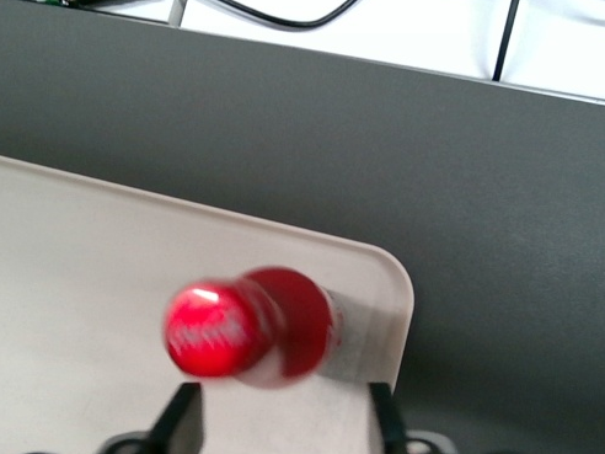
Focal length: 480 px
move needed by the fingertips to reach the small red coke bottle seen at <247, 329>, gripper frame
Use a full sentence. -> For the tool tip to get to the small red coke bottle seen at <247, 329>, move it 0.3 inches to the left, 1.2 inches up and 0.5 inches back.
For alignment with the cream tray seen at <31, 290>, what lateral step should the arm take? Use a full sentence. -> In the left-right direction, the cream tray seen at <31, 290> is displaced from the claw by 7.2 inches to the left.
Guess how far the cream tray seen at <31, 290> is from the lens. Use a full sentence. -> The cream tray seen at <31, 290> lies at roughly 12.9 inches from the camera.
